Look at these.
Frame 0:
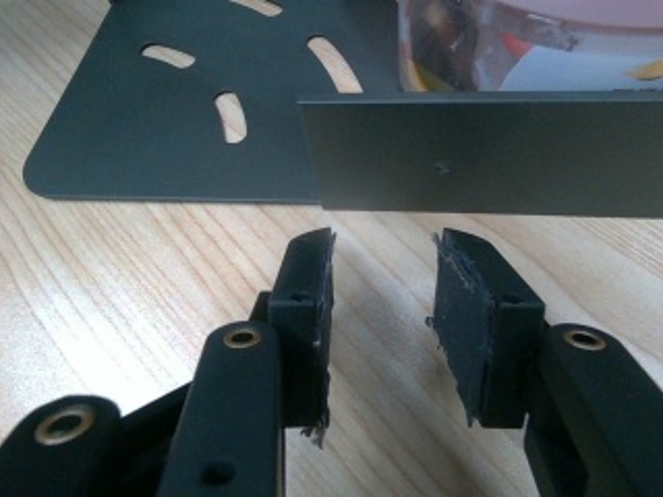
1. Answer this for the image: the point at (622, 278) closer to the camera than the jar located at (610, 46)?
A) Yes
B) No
B) No
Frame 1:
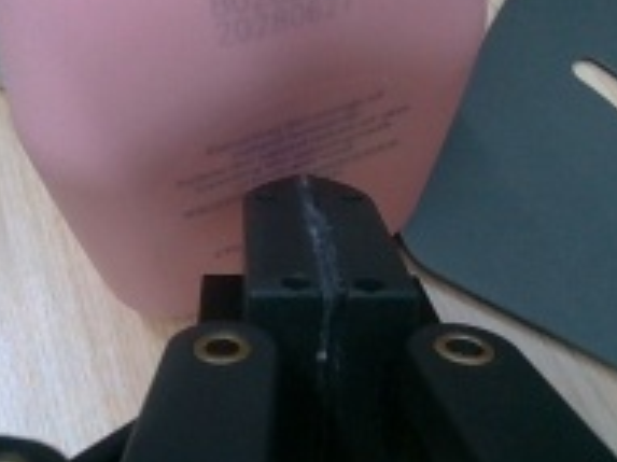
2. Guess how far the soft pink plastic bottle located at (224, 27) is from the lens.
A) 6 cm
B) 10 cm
B) 10 cm
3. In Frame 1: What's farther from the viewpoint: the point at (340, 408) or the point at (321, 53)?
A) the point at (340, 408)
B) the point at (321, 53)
B) the point at (321, 53)
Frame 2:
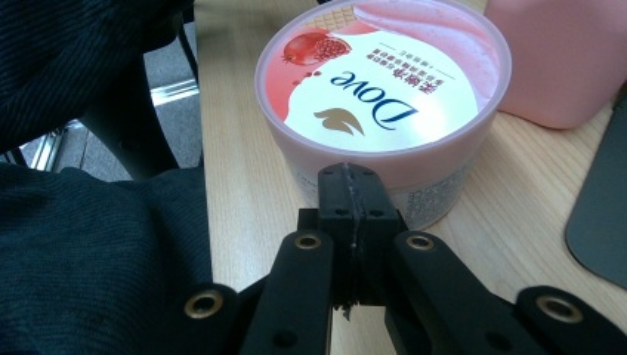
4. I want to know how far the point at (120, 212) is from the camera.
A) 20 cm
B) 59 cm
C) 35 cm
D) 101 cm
A) 20 cm
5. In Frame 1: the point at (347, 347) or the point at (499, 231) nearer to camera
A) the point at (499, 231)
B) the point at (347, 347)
B) the point at (347, 347)
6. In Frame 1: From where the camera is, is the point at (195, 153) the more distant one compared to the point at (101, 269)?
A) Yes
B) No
B) No
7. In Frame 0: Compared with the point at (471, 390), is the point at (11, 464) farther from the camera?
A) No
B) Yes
A) No
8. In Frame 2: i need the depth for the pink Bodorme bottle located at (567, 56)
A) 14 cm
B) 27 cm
A) 14 cm
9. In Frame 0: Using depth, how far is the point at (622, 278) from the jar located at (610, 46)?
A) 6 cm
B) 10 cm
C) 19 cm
A) 6 cm
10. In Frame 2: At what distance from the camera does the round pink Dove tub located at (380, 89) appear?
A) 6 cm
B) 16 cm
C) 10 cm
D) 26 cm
C) 10 cm
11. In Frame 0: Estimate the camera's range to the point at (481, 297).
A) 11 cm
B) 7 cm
B) 7 cm
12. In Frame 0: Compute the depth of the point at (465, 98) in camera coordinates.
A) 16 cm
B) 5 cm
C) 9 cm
C) 9 cm
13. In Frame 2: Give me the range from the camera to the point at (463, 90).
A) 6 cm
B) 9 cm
B) 9 cm
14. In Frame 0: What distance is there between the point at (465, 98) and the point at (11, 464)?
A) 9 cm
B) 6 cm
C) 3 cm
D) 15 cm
A) 9 cm
